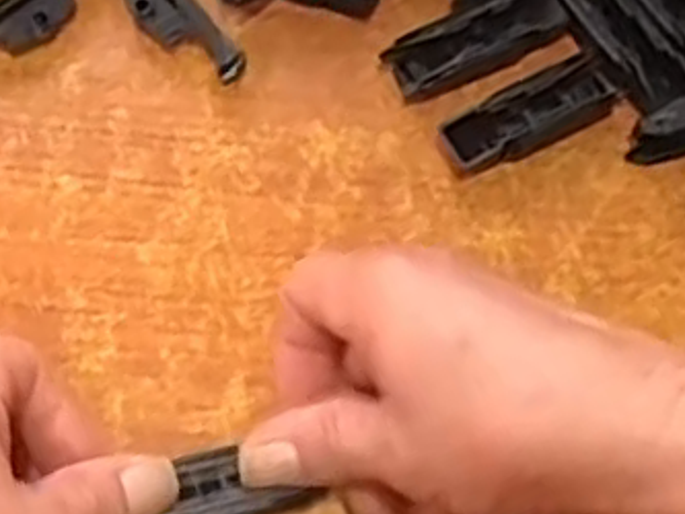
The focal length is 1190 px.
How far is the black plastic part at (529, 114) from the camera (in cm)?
41.5
